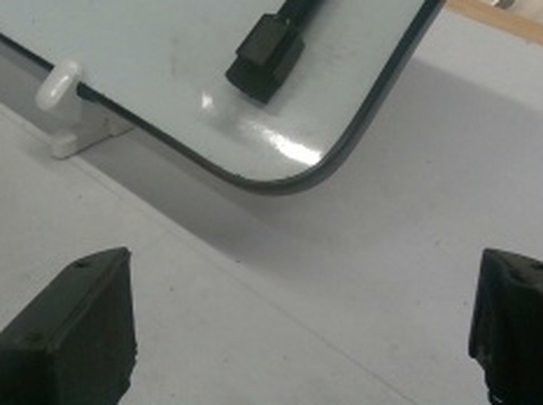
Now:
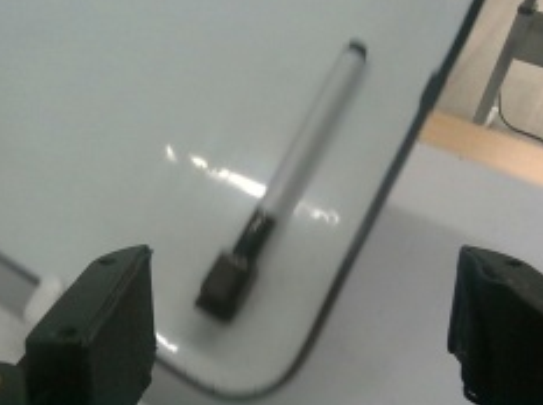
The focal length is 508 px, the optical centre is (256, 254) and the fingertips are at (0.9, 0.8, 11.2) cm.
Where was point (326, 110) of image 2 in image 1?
out of view
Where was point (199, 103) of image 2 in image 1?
out of view
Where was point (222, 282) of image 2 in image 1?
[263, 42]
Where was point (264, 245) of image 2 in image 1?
[315, 13]
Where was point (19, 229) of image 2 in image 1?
[37, 16]
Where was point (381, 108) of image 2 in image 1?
out of view
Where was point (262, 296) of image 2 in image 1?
[305, 76]
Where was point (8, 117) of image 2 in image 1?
out of view
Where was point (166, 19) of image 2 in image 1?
out of view
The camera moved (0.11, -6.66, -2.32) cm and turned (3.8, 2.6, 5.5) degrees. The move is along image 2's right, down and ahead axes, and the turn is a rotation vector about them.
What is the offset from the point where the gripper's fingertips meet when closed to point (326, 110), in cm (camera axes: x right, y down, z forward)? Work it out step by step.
In image 1: out of view, so can't triangulate
Depth by eye ≈ 20.0 cm
Right of the camera = (x − centre x) × depth / focal length = (326 − 256) × 20.0 / 508 = 2.8 cm
Down from the camera = (y − centre y) × depth / focal length = (110 − 254) × 20.0 / 508 = -5.7 cm
Offset = (right, down, depth) − fingertips = (2.8, -5.7, 20.0) − (0.9, 0.8, 11.2) = (1.9, -6.5, 8.8) cm
Would the fingertips close on that exact spot? no
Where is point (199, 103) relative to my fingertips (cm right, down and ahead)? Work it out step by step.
In image 1: out of view, so can't triangulate
Depth by eye ≈ 22.0 cm
Right of the camera = (x − centre x) × depth / focal length = (199 − 256) × 22.0 / 508 = -2.5 cm
Down from the camera = (y − centre y) × depth / focal length = (103 − 254) × 22.0 / 508 = -6.5 cm
Offset = (right, down, depth) − fingertips = (-2.5, -6.5, 22.0) − (0.9, 0.8, 11.2) = (-3.4, -7.3, 10.8) cm
Would the fingertips close on that exact spot? no
